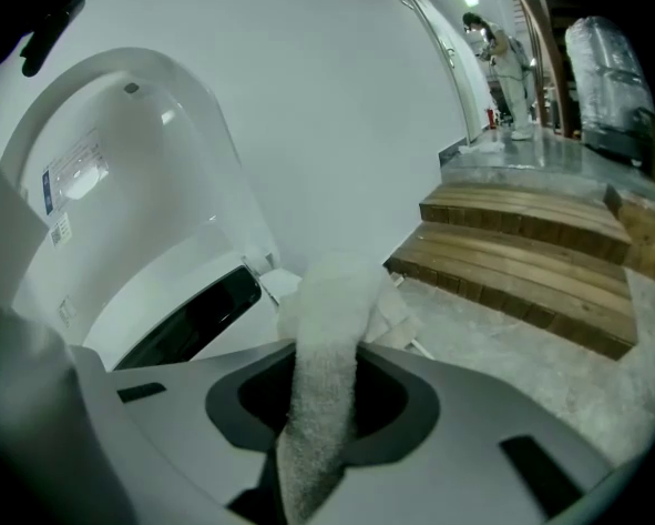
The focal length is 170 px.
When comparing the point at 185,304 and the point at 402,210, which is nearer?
the point at 185,304

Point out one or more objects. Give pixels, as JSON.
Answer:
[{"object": "cloth", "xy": [327, 345]}]

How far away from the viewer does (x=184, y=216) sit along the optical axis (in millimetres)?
160

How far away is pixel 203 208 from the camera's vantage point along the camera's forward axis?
17.0 cm

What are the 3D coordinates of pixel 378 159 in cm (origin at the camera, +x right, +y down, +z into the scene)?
(20.1, -40.2, 58.1)

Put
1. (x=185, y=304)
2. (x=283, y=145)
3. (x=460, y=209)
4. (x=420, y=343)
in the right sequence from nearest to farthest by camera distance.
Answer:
(x=185, y=304) → (x=283, y=145) → (x=420, y=343) → (x=460, y=209)

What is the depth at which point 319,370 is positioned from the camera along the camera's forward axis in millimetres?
79

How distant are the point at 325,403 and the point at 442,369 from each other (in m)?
0.063

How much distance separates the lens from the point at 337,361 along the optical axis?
3.14 inches

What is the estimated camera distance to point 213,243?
0.594ft

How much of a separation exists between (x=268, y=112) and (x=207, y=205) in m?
0.363

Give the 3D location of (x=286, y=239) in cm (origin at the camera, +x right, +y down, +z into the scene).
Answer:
(-11.7, -6.6, 46.6)

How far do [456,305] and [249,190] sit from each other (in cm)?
70.1

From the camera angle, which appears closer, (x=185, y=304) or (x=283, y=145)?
(x=185, y=304)

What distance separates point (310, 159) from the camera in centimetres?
43.9

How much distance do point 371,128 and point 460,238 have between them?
0.590 m

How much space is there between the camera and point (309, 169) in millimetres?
446

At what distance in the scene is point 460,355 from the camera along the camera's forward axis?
394 mm
